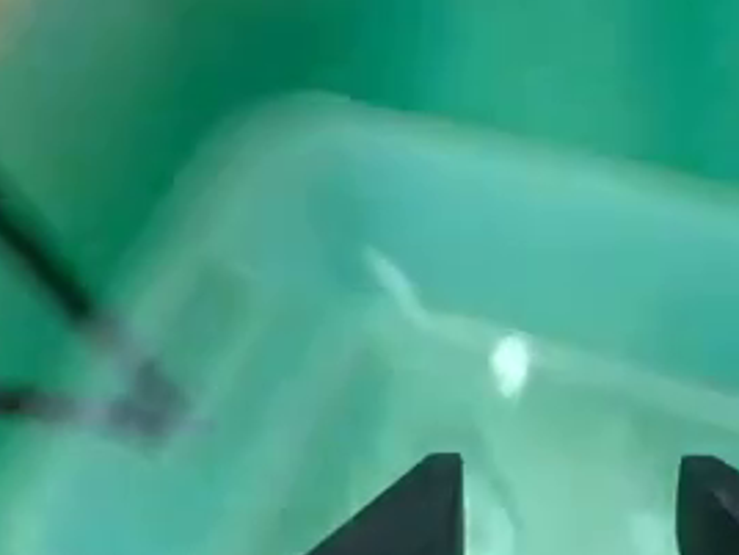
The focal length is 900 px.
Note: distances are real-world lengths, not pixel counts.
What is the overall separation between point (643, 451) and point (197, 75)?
0.856 ft

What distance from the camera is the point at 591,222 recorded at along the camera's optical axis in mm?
323

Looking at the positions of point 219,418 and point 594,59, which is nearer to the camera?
point 219,418

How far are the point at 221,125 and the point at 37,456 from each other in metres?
0.156

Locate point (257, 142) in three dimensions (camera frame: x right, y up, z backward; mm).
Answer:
(-44, 55, -384)

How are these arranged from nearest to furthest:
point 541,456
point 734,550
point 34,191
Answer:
point 734,550 → point 541,456 → point 34,191

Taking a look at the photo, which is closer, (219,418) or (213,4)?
(219,418)

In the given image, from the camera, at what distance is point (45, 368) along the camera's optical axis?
0.337 meters

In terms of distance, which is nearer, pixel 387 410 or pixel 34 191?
pixel 387 410

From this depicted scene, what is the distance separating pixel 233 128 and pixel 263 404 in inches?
5.38

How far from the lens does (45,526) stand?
0.977 ft

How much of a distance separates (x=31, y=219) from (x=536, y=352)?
21.6 cm

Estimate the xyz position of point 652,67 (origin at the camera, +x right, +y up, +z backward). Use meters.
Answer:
(0.117, 0.087, -0.364)

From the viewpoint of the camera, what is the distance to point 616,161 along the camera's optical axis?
1.107ft

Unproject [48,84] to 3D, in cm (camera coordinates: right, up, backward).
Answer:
(-14.3, 8.6, -43.4)

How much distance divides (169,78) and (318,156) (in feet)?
0.301

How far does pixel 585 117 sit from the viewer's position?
0.355 meters

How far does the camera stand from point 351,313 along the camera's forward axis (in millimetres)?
322

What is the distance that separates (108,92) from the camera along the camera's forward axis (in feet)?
1.385

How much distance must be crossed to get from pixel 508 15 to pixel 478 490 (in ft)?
0.735

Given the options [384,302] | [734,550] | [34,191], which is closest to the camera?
[734,550]

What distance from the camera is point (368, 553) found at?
7.7 cm

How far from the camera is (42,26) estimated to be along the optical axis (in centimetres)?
46.1
